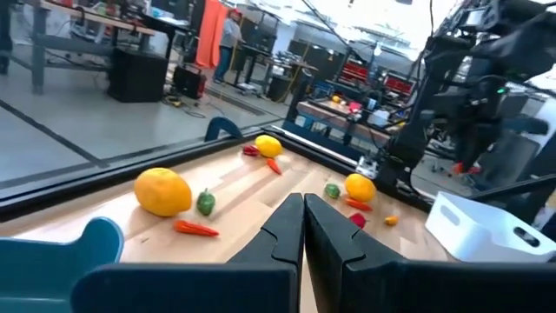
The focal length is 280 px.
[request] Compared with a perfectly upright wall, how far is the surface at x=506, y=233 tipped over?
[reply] 41 deg
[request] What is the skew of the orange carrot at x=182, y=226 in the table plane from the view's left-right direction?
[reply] 5 deg
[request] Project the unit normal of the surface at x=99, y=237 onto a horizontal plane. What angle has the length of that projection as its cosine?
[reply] 17 deg
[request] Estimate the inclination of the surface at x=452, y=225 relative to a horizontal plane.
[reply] 86 deg
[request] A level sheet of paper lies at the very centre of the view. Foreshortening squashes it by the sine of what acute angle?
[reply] 20 deg
